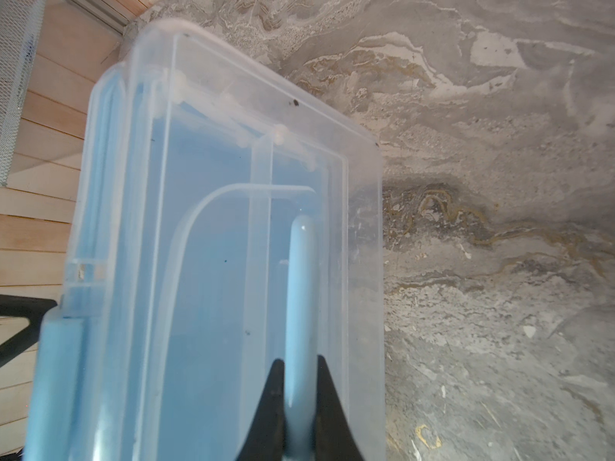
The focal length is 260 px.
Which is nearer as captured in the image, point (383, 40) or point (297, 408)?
point (297, 408)

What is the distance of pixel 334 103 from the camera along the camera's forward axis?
0.233 m

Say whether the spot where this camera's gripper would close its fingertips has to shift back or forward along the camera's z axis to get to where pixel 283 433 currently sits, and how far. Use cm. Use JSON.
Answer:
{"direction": "back", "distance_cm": 2.9}

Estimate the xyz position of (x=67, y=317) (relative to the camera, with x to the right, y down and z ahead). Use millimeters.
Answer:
(-86, 29, 87)

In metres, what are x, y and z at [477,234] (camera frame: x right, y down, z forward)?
(0.104, 0.002, 0.168)

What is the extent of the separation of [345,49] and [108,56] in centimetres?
66.7

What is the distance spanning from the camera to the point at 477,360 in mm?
161

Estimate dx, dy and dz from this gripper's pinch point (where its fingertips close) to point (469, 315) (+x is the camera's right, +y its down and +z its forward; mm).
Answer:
(106, 0, 70)

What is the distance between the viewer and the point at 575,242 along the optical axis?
146 mm

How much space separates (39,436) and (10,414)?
0.829 metres

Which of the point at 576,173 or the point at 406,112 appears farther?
the point at 406,112

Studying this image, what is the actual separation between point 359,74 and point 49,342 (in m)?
0.252

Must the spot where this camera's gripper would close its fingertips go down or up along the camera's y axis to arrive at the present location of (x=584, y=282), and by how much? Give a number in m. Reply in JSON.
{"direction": "up", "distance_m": 0.024}

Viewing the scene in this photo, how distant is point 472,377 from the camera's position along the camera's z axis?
161mm

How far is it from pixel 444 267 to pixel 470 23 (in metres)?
0.158

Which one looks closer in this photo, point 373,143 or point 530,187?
point 530,187

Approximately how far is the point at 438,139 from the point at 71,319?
0.721ft

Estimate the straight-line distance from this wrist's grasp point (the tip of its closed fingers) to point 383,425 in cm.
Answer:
13.0

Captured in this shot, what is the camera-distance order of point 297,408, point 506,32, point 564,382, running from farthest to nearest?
1. point 506,32
2. point 564,382
3. point 297,408

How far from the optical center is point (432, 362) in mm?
172

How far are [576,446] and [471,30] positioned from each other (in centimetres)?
23.3

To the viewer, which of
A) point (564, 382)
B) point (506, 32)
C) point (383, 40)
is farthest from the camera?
point (383, 40)

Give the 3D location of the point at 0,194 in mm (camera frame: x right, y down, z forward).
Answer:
(-615, -67, 470)

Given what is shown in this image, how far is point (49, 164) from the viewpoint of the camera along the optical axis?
1.731 ft

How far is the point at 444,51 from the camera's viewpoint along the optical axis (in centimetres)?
19.0

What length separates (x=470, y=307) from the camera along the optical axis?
0.543 ft

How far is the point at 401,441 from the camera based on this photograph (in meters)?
0.176
